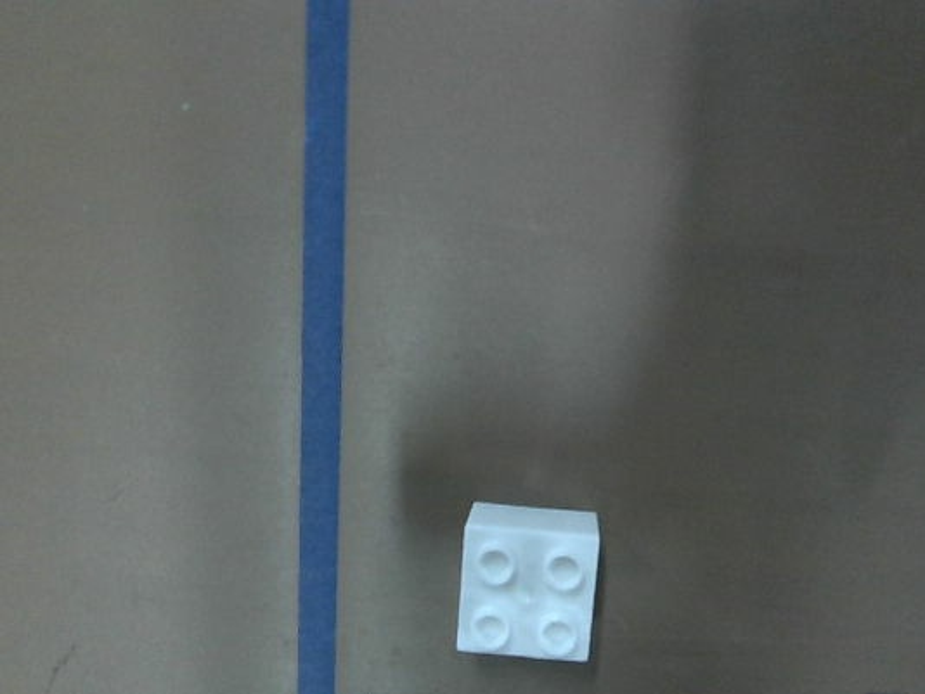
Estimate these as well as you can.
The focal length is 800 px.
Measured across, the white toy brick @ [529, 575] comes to 3.2 cm.
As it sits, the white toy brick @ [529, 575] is 2.2 cm tall.
